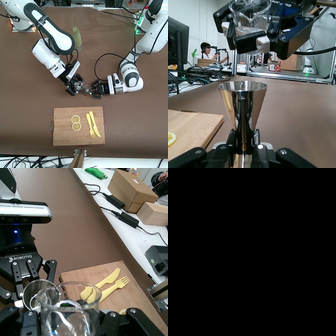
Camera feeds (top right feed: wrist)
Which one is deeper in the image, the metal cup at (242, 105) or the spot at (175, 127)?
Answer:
I think the spot at (175, 127).
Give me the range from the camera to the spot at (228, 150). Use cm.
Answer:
About 11.5 cm.
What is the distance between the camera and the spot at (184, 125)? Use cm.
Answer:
That's 32.0 cm.
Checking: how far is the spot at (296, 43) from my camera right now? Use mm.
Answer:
I'd say 189 mm.
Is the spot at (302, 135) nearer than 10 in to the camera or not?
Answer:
No
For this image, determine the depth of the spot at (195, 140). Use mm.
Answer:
It's 267 mm away.
